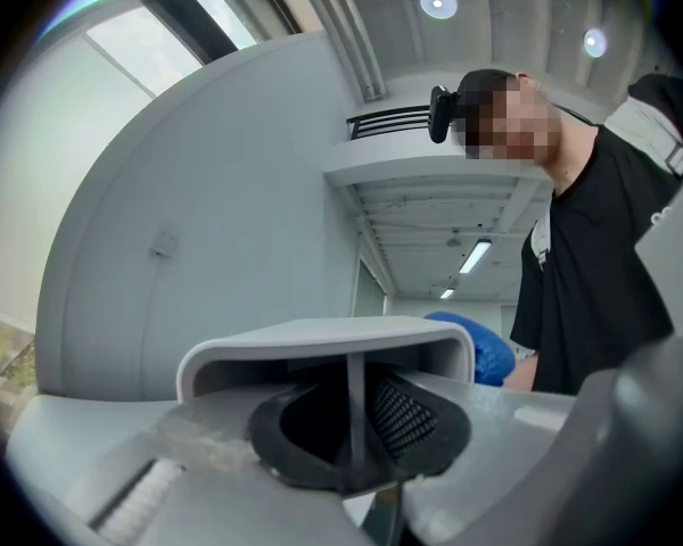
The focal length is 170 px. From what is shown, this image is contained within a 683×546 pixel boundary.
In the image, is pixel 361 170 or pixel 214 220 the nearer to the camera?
pixel 214 220

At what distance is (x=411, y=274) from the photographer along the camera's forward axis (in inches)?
153.24

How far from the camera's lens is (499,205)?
1.529m

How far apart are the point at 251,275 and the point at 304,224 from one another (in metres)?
0.589

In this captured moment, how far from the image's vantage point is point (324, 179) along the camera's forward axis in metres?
1.497

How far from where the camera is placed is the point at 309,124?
118.5 cm

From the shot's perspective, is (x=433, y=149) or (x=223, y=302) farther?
(x=433, y=149)

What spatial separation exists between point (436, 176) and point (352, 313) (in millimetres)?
1854

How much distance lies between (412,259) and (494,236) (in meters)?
1.555

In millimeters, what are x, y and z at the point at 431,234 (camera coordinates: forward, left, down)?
(2401, -1371, -590)

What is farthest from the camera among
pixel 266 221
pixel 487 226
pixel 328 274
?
pixel 487 226

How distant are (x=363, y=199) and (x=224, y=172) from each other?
1717mm

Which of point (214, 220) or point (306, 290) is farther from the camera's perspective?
point (306, 290)

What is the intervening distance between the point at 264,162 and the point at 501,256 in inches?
140.16

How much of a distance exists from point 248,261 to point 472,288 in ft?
16.078

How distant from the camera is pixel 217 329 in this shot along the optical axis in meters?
0.658

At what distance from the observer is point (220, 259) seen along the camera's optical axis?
2.233ft

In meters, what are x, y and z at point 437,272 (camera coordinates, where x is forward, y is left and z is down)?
(3.495, -2.125, -0.021)

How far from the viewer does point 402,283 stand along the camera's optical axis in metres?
4.582

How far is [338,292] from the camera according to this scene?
1.838m

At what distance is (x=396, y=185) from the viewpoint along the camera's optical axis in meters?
1.774

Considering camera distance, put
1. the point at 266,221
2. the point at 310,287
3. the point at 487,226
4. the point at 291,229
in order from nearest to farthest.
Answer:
the point at 266,221
the point at 291,229
the point at 310,287
the point at 487,226

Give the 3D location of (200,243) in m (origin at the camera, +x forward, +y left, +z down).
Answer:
(0.596, 0.574, -0.121)
